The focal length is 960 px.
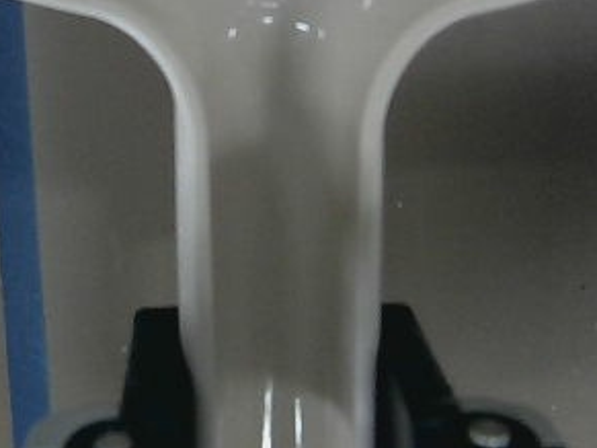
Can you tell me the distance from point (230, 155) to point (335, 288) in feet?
0.082

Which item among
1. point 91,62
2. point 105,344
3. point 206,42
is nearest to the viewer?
point 206,42

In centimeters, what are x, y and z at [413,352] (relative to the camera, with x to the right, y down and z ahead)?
(1.6, 1.8, 14.2)

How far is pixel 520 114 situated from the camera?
0.750 feet

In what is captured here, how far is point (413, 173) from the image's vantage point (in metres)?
0.231

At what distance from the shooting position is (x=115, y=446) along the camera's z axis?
11.1 centimetres

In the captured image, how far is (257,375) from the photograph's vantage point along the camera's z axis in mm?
147

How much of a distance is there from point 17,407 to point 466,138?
12.9cm

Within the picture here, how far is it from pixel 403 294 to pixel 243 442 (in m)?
0.101

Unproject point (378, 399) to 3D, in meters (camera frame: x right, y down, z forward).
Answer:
(0.012, 0.027, 0.153)

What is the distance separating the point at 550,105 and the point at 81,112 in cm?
11.0

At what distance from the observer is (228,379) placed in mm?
145

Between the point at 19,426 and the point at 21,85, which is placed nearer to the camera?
the point at 21,85

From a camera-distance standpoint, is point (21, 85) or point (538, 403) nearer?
point (21, 85)

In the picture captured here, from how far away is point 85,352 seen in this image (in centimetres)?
23.9

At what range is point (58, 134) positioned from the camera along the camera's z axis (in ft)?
0.723

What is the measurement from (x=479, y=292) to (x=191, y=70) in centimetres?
12.7

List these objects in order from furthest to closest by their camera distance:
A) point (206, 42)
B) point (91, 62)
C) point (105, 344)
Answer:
point (105, 344)
point (91, 62)
point (206, 42)

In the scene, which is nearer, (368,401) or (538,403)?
(368,401)

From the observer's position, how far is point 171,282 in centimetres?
23.5

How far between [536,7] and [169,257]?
10.4 centimetres

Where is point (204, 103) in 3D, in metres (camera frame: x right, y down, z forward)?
(-0.014, -0.017, 0.139)

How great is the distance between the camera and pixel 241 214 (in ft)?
0.473
